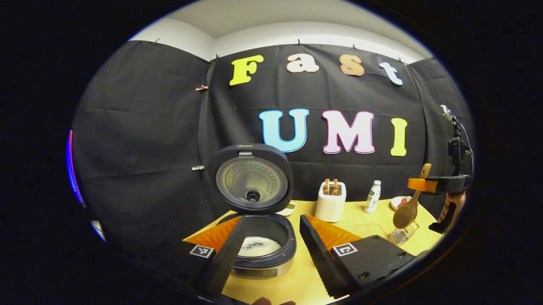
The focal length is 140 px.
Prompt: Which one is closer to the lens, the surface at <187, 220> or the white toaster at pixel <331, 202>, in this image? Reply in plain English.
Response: The white toaster at pixel <331, 202>, I think.

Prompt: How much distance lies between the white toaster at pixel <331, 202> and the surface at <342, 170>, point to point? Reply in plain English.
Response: About 0.357 meters apart.

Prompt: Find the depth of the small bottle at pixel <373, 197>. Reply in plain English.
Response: Roughly 0.499 meters from the viewpoint.

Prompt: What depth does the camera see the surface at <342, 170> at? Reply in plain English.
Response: 0.781 meters, roughly.

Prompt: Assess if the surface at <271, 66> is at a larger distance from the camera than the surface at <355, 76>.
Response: yes

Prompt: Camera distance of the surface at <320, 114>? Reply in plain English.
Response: About 0.791 meters from the camera.

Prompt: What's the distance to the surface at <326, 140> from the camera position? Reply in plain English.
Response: Roughly 0.798 meters from the viewpoint.

